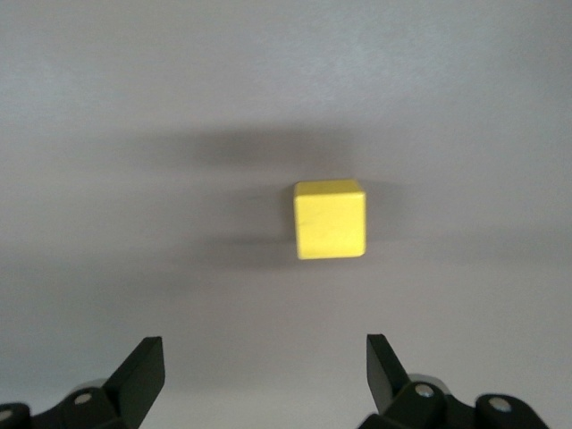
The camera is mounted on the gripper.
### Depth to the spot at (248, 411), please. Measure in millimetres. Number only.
371

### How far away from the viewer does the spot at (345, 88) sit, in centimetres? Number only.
26.9

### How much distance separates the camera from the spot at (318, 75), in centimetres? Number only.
26.7

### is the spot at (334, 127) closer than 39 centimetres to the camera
yes

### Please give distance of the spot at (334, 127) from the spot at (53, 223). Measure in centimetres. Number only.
26.7

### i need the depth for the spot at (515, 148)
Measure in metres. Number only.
0.276

